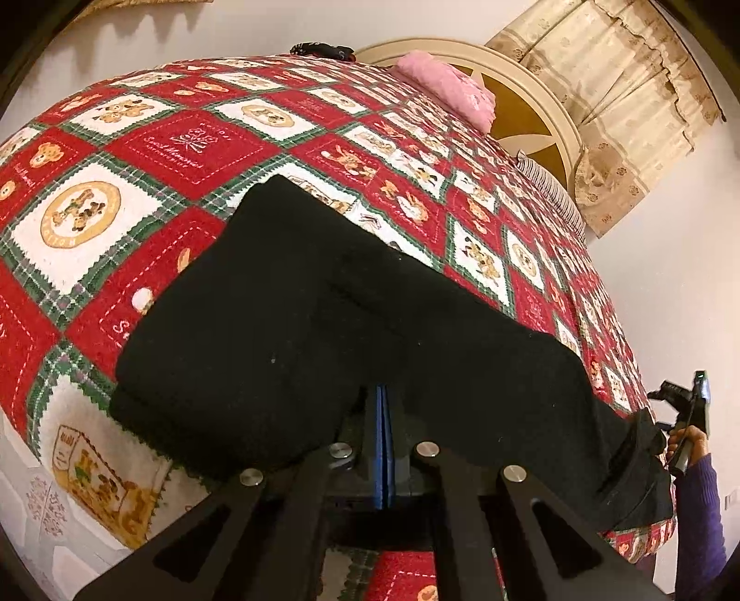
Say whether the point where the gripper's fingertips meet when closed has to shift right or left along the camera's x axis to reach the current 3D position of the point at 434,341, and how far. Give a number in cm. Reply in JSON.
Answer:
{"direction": "right", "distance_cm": 3.1}

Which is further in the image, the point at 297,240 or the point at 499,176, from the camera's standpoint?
the point at 499,176

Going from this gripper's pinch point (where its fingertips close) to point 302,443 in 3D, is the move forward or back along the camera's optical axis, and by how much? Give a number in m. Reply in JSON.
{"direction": "back", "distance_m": 0.042}

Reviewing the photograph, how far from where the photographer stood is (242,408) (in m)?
0.083

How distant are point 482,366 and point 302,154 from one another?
20.1 centimetres

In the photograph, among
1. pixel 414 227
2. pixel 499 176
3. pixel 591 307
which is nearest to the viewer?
pixel 414 227

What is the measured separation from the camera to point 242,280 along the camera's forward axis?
100 mm

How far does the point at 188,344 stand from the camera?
81 millimetres

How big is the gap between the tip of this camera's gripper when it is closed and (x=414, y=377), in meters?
0.021

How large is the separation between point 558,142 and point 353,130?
1725 millimetres

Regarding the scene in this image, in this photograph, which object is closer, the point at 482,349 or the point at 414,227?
the point at 482,349

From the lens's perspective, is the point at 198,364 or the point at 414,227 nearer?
the point at 198,364

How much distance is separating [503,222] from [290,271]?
0.359m

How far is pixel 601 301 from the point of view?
698mm

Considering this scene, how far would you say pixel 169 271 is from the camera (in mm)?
99

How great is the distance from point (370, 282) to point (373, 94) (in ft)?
1.829

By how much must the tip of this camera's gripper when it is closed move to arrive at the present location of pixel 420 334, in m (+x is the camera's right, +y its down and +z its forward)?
(0.024, -0.027, 0.008)

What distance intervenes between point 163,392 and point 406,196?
24.5 centimetres

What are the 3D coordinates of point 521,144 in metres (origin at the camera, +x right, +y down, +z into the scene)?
(0.915, -1.067, 1.324)

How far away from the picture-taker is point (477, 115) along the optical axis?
40.43 inches

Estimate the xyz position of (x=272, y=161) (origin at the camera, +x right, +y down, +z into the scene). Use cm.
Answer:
(-7.1, -11.1, 17.0)

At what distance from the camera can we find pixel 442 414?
0.123m

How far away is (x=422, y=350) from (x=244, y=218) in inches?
4.01

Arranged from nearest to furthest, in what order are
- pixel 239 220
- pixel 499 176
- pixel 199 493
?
1. pixel 199 493
2. pixel 239 220
3. pixel 499 176

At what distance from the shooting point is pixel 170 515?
58 millimetres

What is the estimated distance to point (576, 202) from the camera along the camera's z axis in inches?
55.75

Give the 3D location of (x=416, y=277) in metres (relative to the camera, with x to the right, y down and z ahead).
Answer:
(0.023, -0.021, 0.148)
